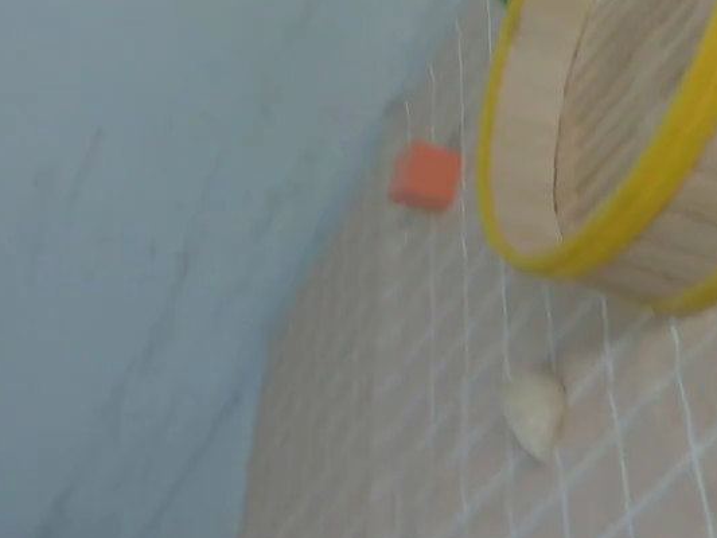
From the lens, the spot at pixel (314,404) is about 1.031 metres away.
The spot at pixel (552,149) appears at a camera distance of 0.556 metres.
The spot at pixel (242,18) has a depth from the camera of 0.958 metres.
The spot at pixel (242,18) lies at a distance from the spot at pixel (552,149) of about 0.462 metres.
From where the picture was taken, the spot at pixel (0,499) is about 1.491 metres away.
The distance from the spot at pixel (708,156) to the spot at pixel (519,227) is 0.144 metres.
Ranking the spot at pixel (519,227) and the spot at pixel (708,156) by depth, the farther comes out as the spot at pixel (519,227).
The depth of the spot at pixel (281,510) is 1.050 metres.
